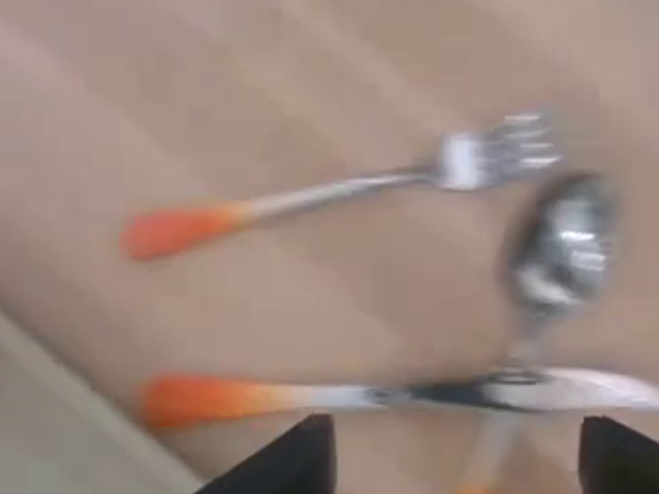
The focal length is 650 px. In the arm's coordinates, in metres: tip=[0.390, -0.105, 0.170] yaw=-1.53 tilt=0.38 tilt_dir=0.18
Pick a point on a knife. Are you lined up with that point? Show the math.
Knife: at (409, 393)
Where the gripper would land: (456, 382)
Gap right in the picture ≈ -0.021 m
Gap up in the picture ≈ -0.005 m
Picture right, in the arm's axes = (cos(yaw), sin(yaw)) = (cos(-1.53), sin(-1.53)) = (0.041, -0.999)
Picture up, in the arm's axes = (-sin(yaw), cos(yaw)) = (0.999, 0.041)
Move = gap right · picture right + gap up · picture up = -0.021 · (0.041, -0.999) + (-0.005) · (0.999, 0.041) = (-0.006, 0.021) m
New position = tip + move = (0.390, -0.105) + (-0.006, 0.021) = (0.384, -0.084) m
Length of the move = √((-0.006)² + 0.021²) = 0.022 m
Lined up (within 0.02 m)? 0.022 ≥ 0.02, so no
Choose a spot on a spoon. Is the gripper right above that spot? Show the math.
Spoon: at (544, 266)
Where the gripper would land: (456, 382)
Gap right in the picture ≈ 0.037 m
Gap up in the picture ≈ 0.051 m
Picture right, in the arm's axes = (cos(yaw), sin(yaw)) = (cos(-1.53), sin(-1.53)) = (0.041, -0.999)
Picture up, in the arm's axes = (-sin(yaw), cos(yaw)) = (0.999, 0.041)
Move = gap right · picture right + gap up · picture up = 0.037 · (0.041, -0.999) + 0.051 · (0.999, 0.041) = (0.052, -0.035) m
New position = tip + move = (0.390, -0.105) + (0.052, -0.035) = (0.442, -0.140) m
Length of the move = √(0.052² + (-0.035)²) = 0.063 m
Lined up (within 0.02 m)? 0.063 ≥ 0.02, so no
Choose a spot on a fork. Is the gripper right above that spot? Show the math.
Fork: at (350, 187)
Where the gripper would land: (456, 382)
Gap right in the picture ≈ -0.048 m
Gap up in the picture ≈ 0.086 m
Picture right, in the arm's axes = (cos(yaw), sin(yaw)) = (cos(-1.53), sin(-1.53)) = (0.041, -0.999)
Picture up, in the arm's axes = (-sin(yaw), cos(yaw)) = (0.999, 0.041)
Move = gap right · picture right + gap up · picture up = -0.048 · (0.041, -0.999) + 0.086 · (0.999, 0.041) = (0.084, 0.051) m
New position = tip + move = (0.390, -0.105) + (0.084, 0.051) = (0.474, -0.054) m
Length of the move = √(0.084² + 0.051²) = 0.098 m
Lined up (within 0.02 m)? 0.098 ≥ 0.02, so no
